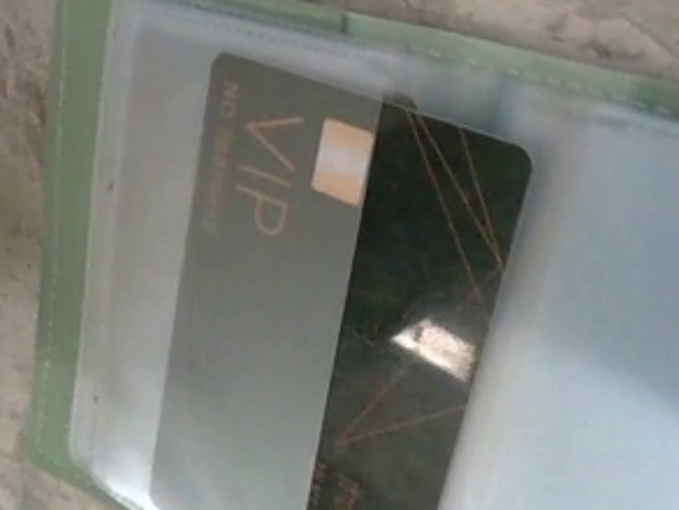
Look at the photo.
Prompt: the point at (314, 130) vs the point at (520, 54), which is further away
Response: the point at (314, 130)

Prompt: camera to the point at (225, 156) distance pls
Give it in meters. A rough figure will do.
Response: approximately 0.16 m

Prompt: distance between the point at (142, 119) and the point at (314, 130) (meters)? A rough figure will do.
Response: approximately 0.04 m

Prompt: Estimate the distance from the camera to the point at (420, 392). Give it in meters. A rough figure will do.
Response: approximately 0.14 m

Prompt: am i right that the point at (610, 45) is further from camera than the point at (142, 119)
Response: no

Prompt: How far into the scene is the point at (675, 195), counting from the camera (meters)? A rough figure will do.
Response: approximately 0.12 m

